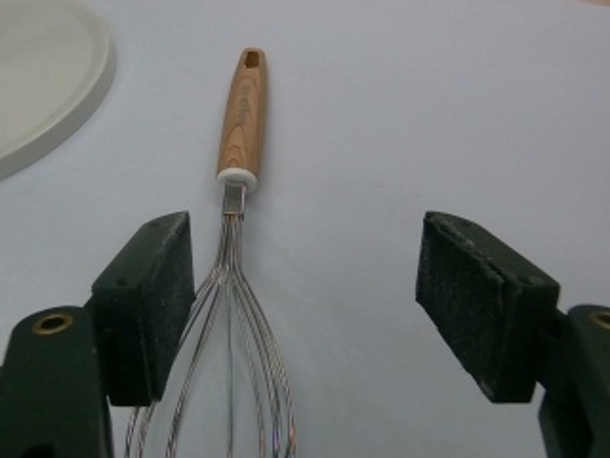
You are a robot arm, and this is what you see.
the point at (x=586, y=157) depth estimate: 23.1 cm
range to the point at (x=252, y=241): 20.2 cm
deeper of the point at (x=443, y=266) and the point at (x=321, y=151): The point at (x=321, y=151)
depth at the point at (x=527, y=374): 7.7 cm
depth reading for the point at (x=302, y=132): 24.5 cm
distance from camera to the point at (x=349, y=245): 20.1 cm
